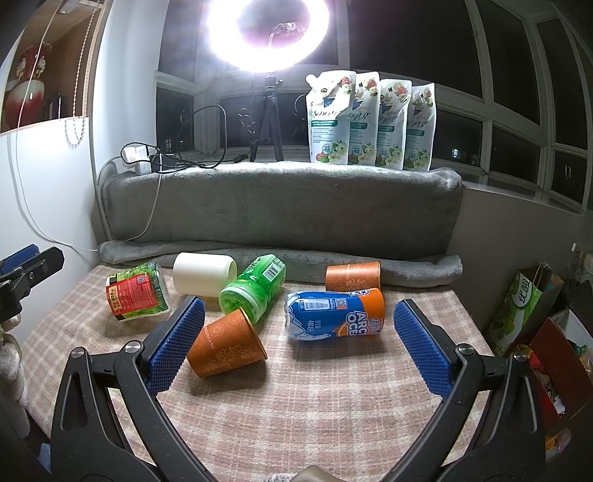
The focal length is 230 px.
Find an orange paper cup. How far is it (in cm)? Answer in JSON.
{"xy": [225, 345], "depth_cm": 21.3}
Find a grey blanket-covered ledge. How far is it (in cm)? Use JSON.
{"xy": [318, 216], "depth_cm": 40.5}
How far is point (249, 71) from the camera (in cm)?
41.0
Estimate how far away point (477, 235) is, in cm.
38.0
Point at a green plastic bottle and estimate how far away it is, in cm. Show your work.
Position in the image: (260, 281)
Edge pixels: (238, 276), (270, 299)
Size in the image = √((270 − 238)² + (299 − 276)²) = 39 px
Physical size ≈ 5.7 cm
Distance from the camera = focal length × physical size ÷ size in the image = 230 × 5.7 ÷ 39 = 33.6 cm
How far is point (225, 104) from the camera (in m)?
1.038
